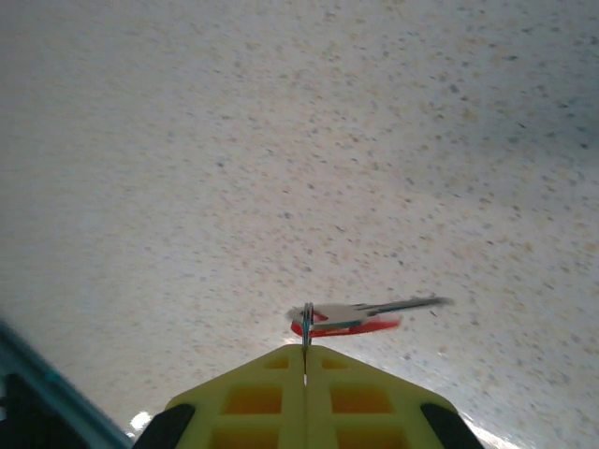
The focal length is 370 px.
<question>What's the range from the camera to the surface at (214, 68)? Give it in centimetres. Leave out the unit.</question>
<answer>27.7</answer>
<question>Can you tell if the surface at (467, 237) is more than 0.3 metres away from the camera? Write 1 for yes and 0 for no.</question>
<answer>0</answer>
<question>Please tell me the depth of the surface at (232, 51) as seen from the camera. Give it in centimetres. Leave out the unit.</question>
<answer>26.7</answer>
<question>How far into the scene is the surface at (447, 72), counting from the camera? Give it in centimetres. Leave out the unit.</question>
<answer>19.0</answer>
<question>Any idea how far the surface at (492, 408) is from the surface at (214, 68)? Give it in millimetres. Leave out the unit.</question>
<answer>284</answer>
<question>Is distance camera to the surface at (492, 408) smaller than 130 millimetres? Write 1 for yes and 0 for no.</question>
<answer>0</answer>
